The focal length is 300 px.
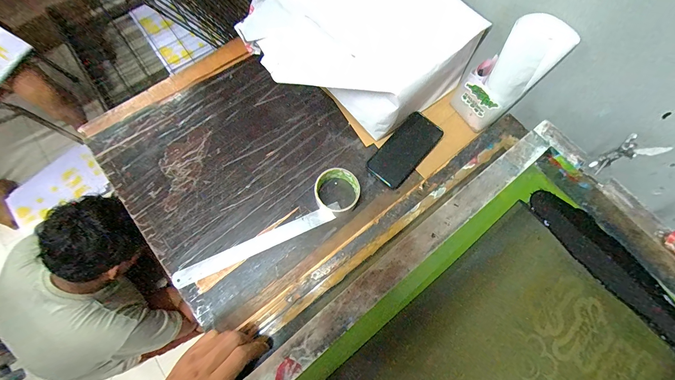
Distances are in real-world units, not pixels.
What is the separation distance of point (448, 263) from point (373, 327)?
0.392ft

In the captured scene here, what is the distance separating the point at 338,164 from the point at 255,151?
0.17 metres

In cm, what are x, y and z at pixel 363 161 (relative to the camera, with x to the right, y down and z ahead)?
(5.4, -5.8, 60.8)

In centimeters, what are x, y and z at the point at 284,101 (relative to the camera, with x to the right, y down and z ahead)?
(-11.6, -19.2, 65.1)

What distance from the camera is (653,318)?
37.4cm

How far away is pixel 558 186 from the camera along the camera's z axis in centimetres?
41.4

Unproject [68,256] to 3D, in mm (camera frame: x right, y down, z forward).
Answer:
(-629, 155, 700)

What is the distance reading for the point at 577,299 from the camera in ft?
1.19

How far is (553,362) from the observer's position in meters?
0.34

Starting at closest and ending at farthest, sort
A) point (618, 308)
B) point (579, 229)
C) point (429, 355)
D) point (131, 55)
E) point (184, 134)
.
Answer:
point (429, 355) < point (618, 308) < point (579, 229) < point (184, 134) < point (131, 55)

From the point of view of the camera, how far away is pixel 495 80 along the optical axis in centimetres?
51.2

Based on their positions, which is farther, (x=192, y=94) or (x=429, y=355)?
(x=192, y=94)

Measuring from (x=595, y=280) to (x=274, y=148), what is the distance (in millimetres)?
552

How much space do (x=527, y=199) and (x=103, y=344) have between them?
1015mm

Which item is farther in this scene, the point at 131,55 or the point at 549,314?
the point at 131,55

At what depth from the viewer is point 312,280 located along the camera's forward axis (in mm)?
394

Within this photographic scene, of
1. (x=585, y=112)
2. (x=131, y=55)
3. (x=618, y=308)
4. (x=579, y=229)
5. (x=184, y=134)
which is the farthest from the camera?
(x=131, y=55)

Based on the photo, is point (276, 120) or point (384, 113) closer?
point (384, 113)

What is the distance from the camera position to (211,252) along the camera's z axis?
1.803ft

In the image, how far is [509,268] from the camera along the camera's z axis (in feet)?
1.22

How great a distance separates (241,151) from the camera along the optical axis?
613mm

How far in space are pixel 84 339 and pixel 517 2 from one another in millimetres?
1175

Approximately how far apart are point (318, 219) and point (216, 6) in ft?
2.28
